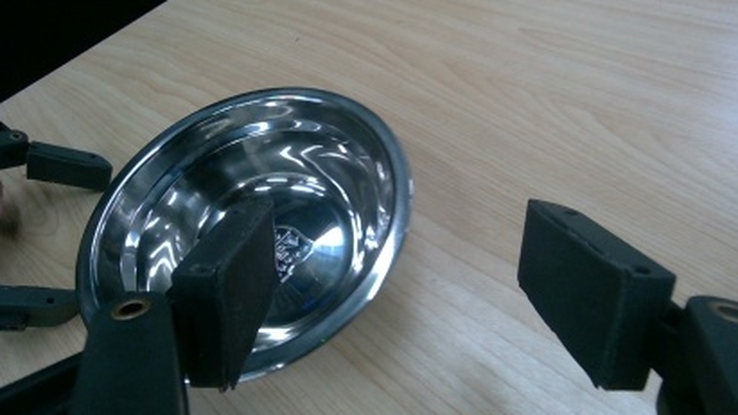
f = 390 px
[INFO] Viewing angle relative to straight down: 36°
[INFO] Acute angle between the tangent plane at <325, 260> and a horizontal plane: 5°
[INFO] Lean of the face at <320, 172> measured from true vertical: 37°
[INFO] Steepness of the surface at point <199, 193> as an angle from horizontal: 45°
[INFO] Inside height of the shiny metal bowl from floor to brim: 43 millimetres
